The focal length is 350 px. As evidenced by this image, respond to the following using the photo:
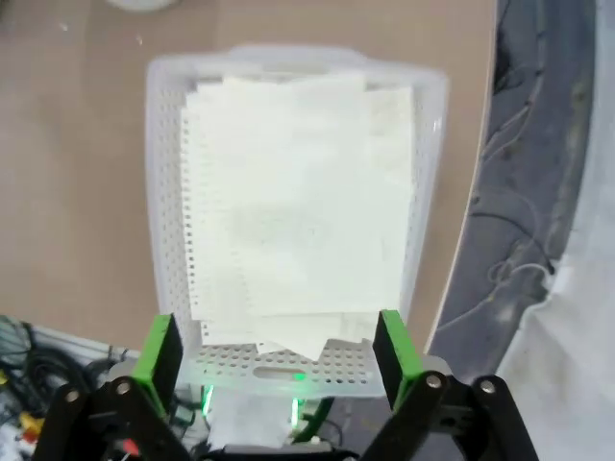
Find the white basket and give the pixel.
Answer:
(164, 191)

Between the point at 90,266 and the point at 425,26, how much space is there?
0.434m

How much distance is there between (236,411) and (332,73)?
1.613 ft

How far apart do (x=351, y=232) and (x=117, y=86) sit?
0.265 meters

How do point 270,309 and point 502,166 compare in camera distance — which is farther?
point 502,166

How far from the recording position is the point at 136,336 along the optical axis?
1.253ft

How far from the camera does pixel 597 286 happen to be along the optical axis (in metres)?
0.959

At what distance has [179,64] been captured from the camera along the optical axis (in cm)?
22.2

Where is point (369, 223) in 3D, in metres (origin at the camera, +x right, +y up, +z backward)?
(0.050, 0.012, -0.282)

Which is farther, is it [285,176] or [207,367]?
[207,367]

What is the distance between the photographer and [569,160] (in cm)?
112.1

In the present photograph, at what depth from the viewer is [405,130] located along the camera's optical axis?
0.852 feet

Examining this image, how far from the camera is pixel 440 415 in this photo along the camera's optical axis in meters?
0.091

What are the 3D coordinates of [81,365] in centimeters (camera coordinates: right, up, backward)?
(-46.9, -26.3, -58.1)

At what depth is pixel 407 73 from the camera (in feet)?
0.763

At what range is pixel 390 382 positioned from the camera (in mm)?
116

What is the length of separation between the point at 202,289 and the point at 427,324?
247mm

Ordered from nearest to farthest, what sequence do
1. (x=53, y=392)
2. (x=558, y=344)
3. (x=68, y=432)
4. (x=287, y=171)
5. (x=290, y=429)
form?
(x=68, y=432) < (x=287, y=171) < (x=290, y=429) < (x=53, y=392) < (x=558, y=344)
